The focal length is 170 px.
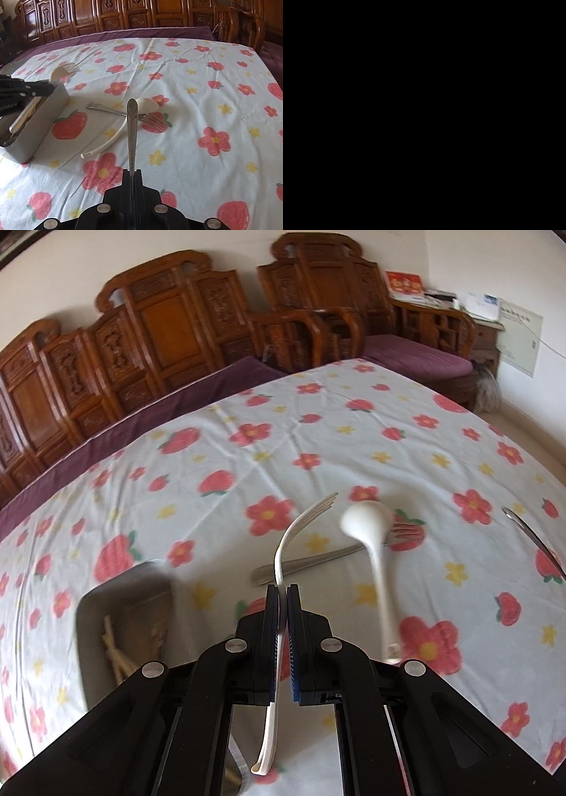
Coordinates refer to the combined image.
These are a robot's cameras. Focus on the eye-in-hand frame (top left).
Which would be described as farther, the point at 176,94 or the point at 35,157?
the point at 176,94

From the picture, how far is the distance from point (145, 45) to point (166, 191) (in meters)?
0.51

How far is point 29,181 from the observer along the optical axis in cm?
23.0

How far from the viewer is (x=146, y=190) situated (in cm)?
9.4

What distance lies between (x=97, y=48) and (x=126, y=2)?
77.5 cm

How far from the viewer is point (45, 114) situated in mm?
307

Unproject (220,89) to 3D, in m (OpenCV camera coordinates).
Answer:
(0.179, -0.061, 0.349)

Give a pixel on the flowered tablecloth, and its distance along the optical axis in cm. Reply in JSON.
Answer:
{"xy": [215, 91], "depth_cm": 34.5}

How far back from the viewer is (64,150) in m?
0.27

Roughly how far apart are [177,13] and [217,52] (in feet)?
2.56

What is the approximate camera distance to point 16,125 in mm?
237

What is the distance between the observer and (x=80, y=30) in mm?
1306

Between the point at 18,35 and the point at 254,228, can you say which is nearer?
the point at 254,228

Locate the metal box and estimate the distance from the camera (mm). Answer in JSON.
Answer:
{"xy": [42, 126], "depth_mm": 296}

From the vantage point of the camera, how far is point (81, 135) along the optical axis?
0.29 m

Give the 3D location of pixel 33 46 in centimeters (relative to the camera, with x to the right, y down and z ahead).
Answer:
(-118.8, -80.7, 150.1)

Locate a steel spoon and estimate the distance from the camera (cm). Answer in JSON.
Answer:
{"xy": [132, 126], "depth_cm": 13.9}

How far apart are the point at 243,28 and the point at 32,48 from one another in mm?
1863

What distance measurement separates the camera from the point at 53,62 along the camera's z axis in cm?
61.4

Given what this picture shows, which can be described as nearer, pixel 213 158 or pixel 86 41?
pixel 213 158
